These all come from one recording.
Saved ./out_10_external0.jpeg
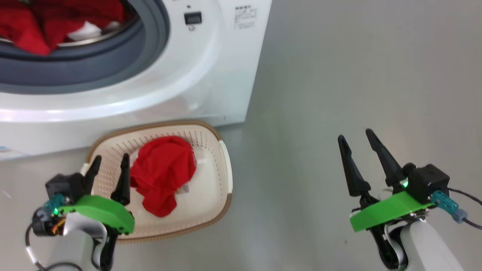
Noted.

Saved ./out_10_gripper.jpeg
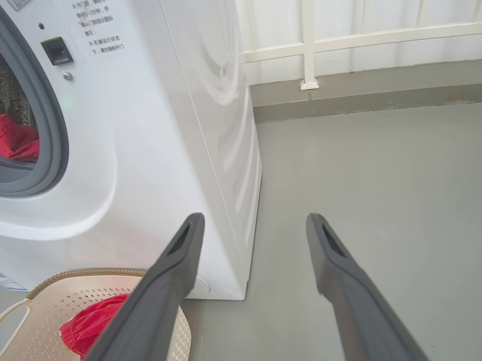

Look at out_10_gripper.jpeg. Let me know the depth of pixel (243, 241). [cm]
48 centimetres
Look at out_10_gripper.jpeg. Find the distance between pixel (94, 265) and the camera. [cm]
44 centimetres
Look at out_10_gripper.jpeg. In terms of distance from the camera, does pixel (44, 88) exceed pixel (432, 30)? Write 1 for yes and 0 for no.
0
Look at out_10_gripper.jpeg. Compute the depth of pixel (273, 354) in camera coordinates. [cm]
40 centimetres
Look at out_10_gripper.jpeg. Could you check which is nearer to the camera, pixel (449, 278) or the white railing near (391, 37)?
Pixel (449, 278)
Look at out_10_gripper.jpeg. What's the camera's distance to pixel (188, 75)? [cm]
28 centimetres
